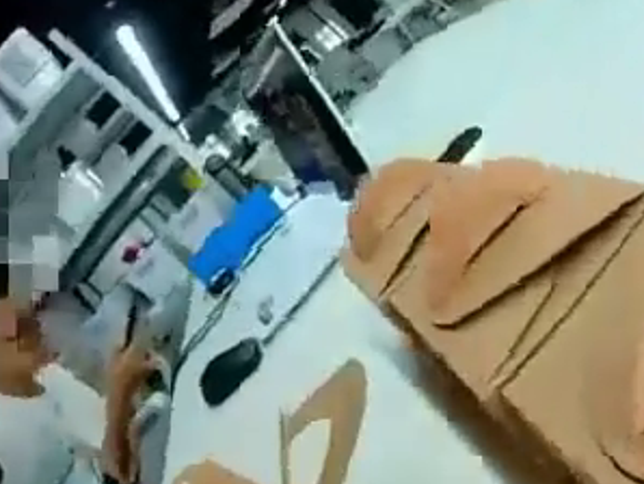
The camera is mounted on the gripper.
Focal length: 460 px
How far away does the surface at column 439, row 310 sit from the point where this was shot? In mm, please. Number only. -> 169
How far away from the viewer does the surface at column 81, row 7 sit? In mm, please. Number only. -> 2917
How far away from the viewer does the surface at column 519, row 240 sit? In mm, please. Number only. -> 154
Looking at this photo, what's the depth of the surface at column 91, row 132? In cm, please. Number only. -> 332.3
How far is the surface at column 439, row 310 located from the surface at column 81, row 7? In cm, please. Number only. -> 387.3
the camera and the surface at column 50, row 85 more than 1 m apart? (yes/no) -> Yes.
